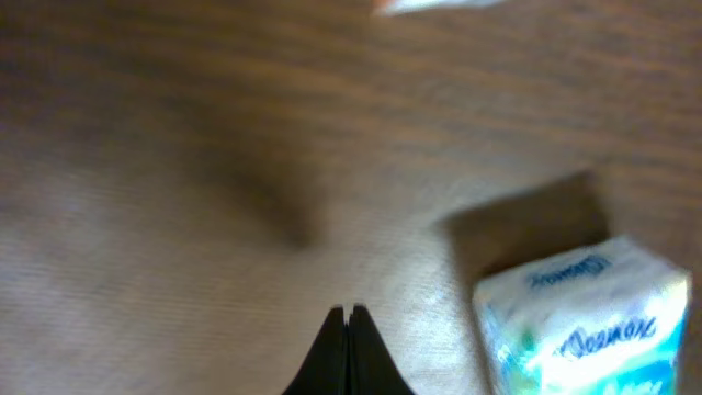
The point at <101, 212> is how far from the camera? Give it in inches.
4.0 inches
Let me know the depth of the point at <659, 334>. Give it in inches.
3.9 inches
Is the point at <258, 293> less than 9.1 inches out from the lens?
yes
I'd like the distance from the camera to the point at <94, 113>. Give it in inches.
3.6 inches
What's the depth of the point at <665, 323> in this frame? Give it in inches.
3.8 inches
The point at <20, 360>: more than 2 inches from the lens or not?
yes
